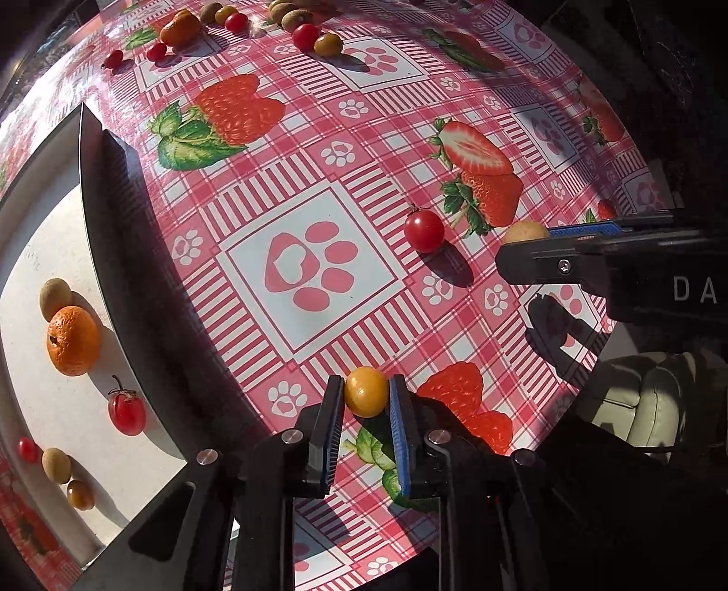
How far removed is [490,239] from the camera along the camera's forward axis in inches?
6.22

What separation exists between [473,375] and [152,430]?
18.1 centimetres

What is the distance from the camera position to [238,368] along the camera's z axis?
123 millimetres

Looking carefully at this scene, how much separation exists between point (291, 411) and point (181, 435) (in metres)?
0.055

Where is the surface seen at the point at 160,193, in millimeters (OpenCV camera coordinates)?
(-118, -66, 118)

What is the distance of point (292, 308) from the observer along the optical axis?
131mm

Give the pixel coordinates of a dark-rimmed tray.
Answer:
(98,218)

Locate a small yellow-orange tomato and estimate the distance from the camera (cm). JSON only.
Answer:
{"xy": [366, 392], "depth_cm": 10.9}

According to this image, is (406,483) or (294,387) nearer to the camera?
(406,483)

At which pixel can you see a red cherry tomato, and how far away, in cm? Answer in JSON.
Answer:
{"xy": [424, 229], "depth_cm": 12.8}

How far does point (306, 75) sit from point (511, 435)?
0.275 m

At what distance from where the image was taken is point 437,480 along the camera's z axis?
6.5cm

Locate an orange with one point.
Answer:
(73,341)

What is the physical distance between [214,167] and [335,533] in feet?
0.719

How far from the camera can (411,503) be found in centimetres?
13.3

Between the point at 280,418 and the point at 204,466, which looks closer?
the point at 204,466

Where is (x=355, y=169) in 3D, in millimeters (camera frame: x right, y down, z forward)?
(-7, -78, 142)

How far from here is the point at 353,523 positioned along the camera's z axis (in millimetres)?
127

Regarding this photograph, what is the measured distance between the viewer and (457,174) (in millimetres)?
157

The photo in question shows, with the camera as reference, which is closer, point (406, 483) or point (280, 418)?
point (406, 483)

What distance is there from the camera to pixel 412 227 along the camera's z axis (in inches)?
5.08

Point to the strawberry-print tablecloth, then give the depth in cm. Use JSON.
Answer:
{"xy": [318, 150], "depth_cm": 13.9}
